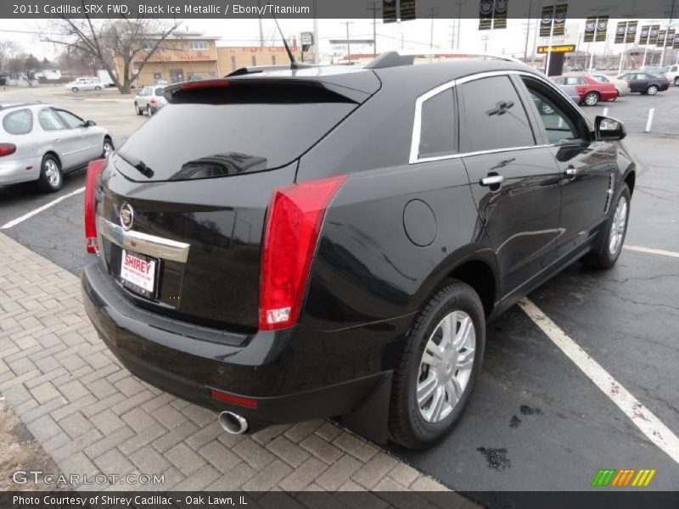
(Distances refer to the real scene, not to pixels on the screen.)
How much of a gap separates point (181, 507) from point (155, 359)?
0.69 metres

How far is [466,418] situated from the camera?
2.73 m

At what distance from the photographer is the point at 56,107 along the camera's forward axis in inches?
370

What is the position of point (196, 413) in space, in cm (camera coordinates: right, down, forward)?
(-80, 89, 282)

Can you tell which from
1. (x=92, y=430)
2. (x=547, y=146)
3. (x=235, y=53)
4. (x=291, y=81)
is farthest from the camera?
(x=235, y=53)

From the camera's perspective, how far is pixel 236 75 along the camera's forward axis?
2.63m

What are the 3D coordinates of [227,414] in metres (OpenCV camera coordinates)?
(-0.46, 0.66, 2.07)

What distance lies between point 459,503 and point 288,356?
106 centimetres

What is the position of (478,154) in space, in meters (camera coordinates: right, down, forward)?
(0.73, -0.52, 2.64)

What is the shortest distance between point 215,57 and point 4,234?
74.7 m

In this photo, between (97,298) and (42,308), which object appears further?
(42,308)

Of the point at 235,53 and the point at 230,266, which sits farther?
the point at 235,53

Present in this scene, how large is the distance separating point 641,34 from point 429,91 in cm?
6288

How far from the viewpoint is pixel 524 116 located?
10.4 feet

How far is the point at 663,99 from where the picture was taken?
32.2 metres

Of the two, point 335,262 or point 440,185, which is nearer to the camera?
point 335,262

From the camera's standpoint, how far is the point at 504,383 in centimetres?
303

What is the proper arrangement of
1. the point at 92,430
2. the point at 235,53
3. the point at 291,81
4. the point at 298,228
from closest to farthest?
the point at 298,228 < the point at 291,81 < the point at 92,430 < the point at 235,53

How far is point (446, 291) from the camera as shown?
7.73 ft

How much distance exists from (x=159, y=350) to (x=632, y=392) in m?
2.62

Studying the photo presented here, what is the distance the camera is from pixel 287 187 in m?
1.86

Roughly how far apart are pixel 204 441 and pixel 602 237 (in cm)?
364

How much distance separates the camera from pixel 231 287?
1.92 metres
